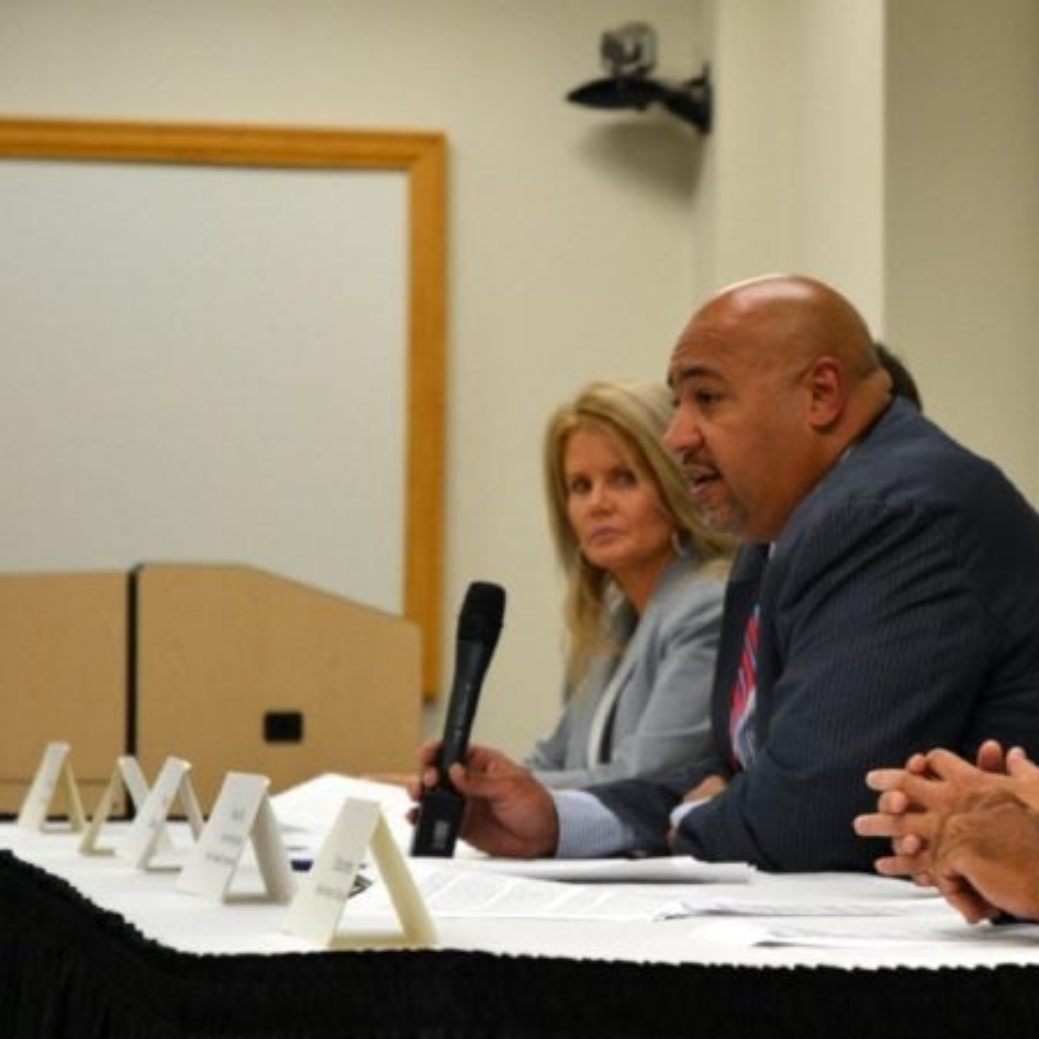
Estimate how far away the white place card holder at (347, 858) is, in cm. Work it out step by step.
Endpoints: (284, 922), (434, 922)
Actual size ≈ 10.2 cm
Size in pixels = 434 − 284 = 150 px
Focal length ≈ 4810 px
Distance = focal length × actual size / size in pixels = 4810 × 10.2 / 150 = 327.1 cm
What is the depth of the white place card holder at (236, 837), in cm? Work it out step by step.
Endpoints: (229, 772), (229, 899)
Actual size ≈ 10.2 cm
Size in pixels = 899 − 772 = 127 px
Distance = focal length × actual size / size in pixels = 4810 × 10.2 / 127 = 386.3 cm
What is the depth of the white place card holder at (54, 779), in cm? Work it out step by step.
Endpoints: (47, 744), (47, 828)
Actual size ≈ 9.6 cm
Size in pixels = 828 − 744 = 84 px
Distance = focal length × actual size / size in pixels = 4810 × 9.6 / 84 = 549.7 cm
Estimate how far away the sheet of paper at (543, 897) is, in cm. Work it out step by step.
Endpoints: (423, 899), (666, 902)
Actual size ≈ 19.7 cm
Size in pixels = √((666 − 423)² + (902 − 899)²) = 243 px
Distance = focal length × actual size / size in pixels = 4810 × 19.7 / 243 = 389.9 cm
